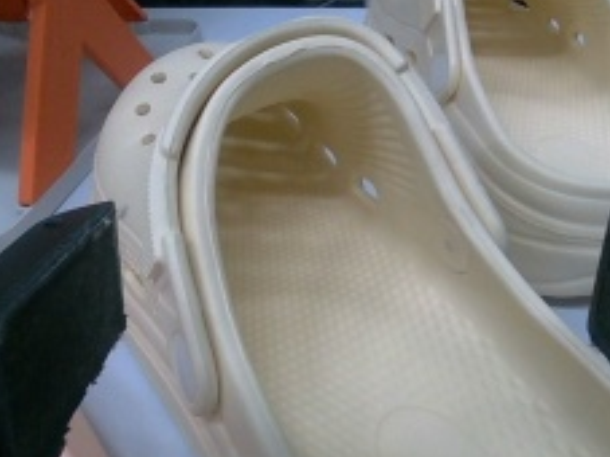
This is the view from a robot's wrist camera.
State how much farther from the camera the spot at (87, 55) is than the spot at (468, 184). In cm, please. Answer in JSON.
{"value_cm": 13.5}
Straight-line distance, the spot at (98, 240) to the spot at (253, 286), in cm? Answer in JSON.
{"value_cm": 11.0}
The spot at (544, 420) is less than 30 centimetres from camera, true? Answer in JSON.
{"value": true}
Depth check: is the spot at (253, 286) in front of the spot at (98, 240) from the camera's point of view? Answer in JSON.
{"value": false}
The spot at (597, 229) is how far from the camera, in cm? Answer in JSON.
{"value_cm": 19.4}
Work out how far the spot at (554, 399) is from the camera's viewpoint. In cm, please. Answer in JSON.
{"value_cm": 14.0}
Estimate the distance that separates the spot at (468, 184) and the spot at (597, 229). In cm, please. Answer in JSON.
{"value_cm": 6.7}
